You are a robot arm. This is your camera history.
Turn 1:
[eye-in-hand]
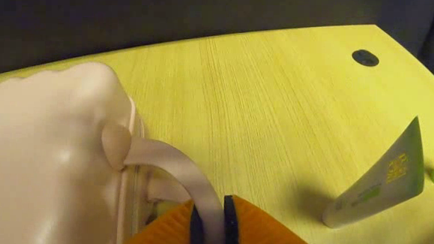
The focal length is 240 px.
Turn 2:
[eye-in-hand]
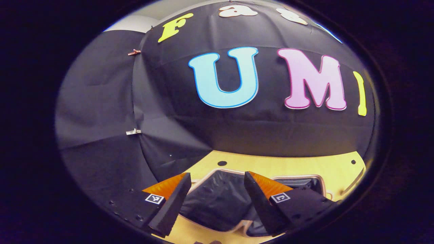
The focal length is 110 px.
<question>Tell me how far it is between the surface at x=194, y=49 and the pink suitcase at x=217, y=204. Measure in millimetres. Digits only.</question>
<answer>758</answer>
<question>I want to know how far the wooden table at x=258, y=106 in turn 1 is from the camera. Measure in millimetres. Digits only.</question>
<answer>332</answer>
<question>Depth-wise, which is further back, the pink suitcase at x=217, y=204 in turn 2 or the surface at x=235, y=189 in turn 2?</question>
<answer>surface at x=235, y=189 in turn 2</answer>
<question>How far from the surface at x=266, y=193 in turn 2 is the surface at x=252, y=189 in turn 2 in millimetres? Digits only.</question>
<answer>22</answer>
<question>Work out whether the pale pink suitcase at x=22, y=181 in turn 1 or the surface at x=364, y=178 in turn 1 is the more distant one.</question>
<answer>surface at x=364, y=178 in turn 1</answer>
